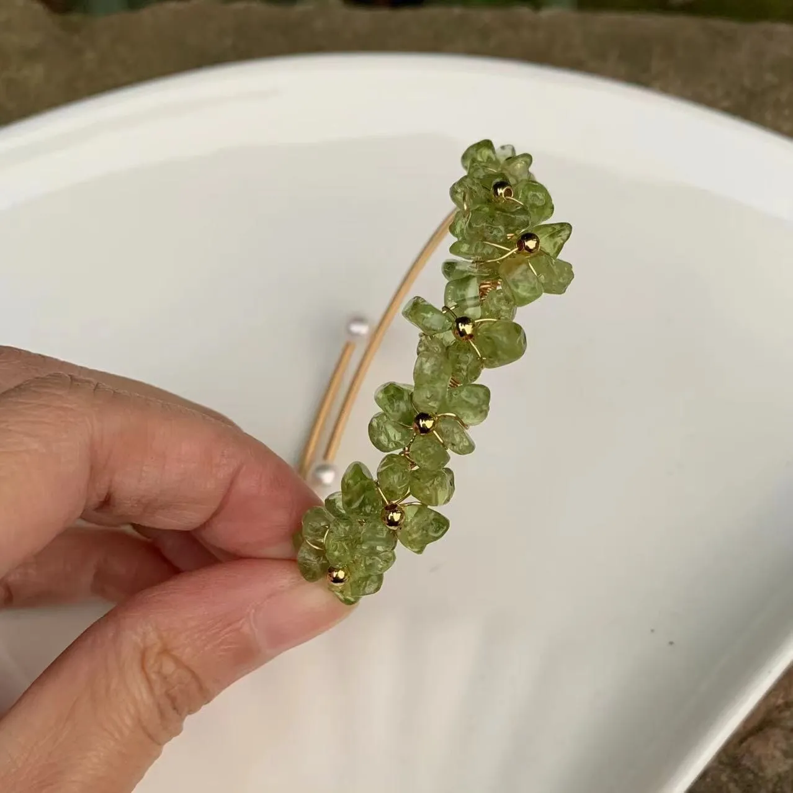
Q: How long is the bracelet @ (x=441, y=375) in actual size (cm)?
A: It measures roughly 6.0 centimetres.
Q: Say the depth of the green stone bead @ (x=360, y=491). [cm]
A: 18.4 centimetres from the camera.
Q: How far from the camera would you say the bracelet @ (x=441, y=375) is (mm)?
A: Around 177 millimetres.
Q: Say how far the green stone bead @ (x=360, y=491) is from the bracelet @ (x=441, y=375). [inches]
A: 0.8 inches or so.
